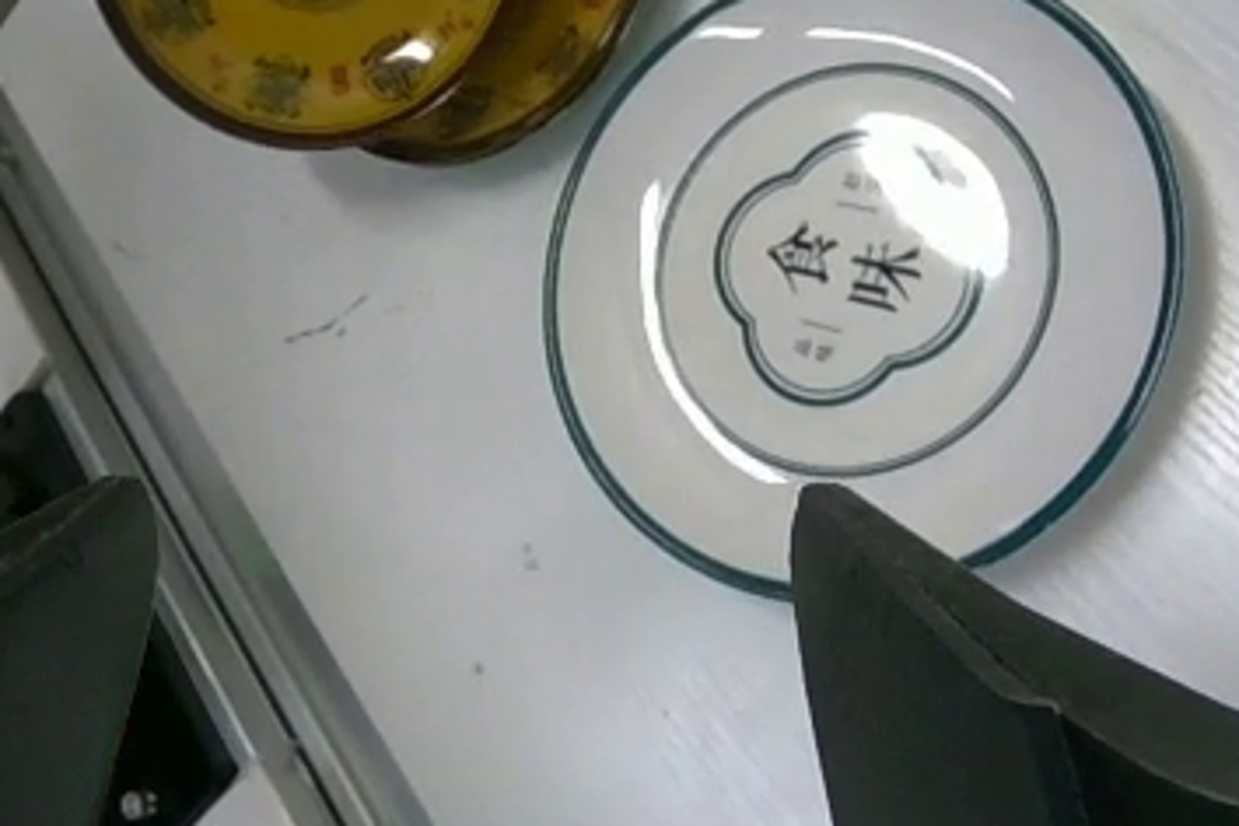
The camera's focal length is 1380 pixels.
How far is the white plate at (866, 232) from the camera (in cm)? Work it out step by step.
Actual span ≈ 17.7 cm
Opposite edges: (547, 315), (1180, 217)
Span in pixels = sqrt((1180 - 547)^2 + (315 - 217)^2) = 641 px
Depth = focal length * actual span / span in pixels = 1380 * 17.7 / 641 = 38.1 cm
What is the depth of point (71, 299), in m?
0.592
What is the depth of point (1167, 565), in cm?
33.3
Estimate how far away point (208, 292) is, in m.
0.541
